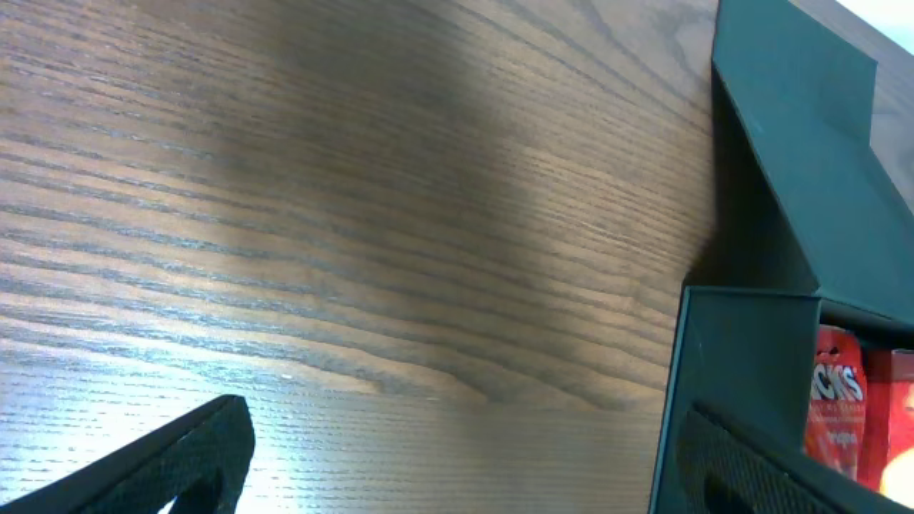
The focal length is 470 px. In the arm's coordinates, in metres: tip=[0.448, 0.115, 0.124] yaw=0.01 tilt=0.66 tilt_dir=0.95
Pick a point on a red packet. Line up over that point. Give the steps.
Red packet: at (833, 440)
Where the gripper would land: (339, 343)
Offset right in the image ≈ 0.294 m
Offset up in the image ≈ -0.068 m
Image right, in the arm's axes = (cos(yaw), sin(yaw)) = (cos(0.01), sin(0.01)) = (1.000, 0.010)
Image up, in the arm's axes = (-sin(yaw), cos(yaw)) = (-0.010, 1.000)
Move = offset right × image right + offset up × image up = 0.294 × (1.000, 0.010) + (-0.068) × (-0.010, 1.000) = (0.295, -0.065) m
Target = tip + move = (0.448, 0.115) + (0.295, -0.065) = (0.743, 0.050) m
Distance to move = √(0.295² + (-0.065)²) = 0.302 m
Lined up already (within 0.02 m)? 0.302 ≥ 0.02, so no
